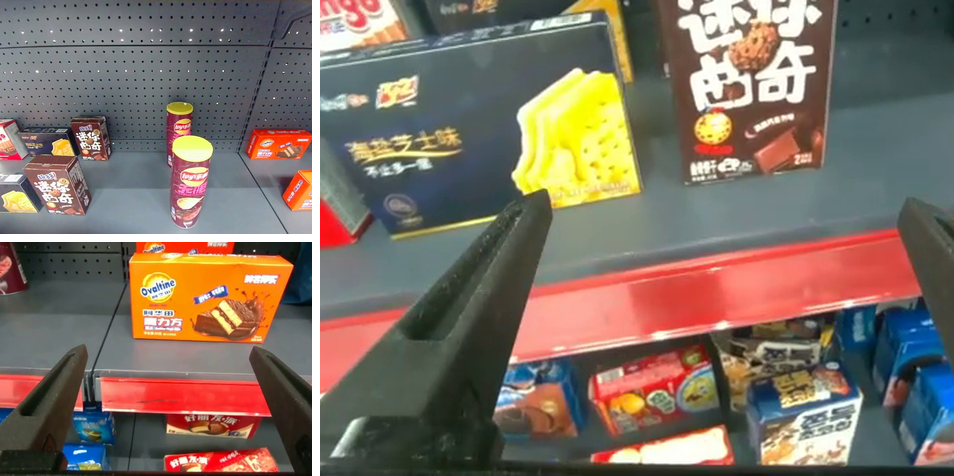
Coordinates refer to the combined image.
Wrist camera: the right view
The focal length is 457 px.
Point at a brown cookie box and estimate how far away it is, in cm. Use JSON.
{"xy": [751, 72], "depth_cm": 25.2}
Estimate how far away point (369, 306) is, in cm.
24.2
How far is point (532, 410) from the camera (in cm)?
55.9
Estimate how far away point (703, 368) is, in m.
0.556
